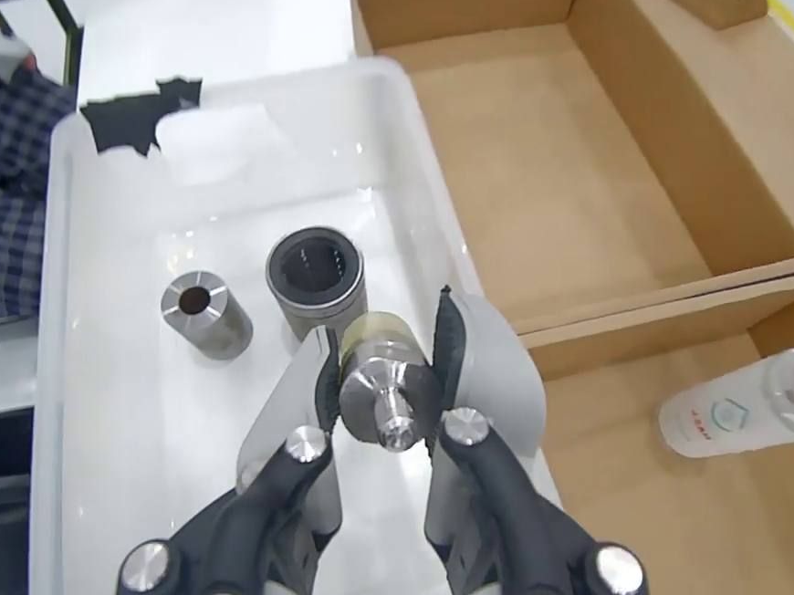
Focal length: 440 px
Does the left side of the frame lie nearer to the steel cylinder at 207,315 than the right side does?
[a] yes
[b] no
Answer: [a]
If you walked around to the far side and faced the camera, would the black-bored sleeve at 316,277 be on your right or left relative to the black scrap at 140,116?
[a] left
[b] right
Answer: [a]
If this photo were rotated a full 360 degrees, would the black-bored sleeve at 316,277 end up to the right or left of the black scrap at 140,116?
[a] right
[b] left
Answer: [a]
